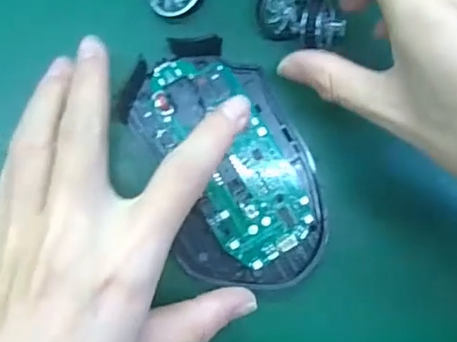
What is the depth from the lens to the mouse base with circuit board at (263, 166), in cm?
25.0
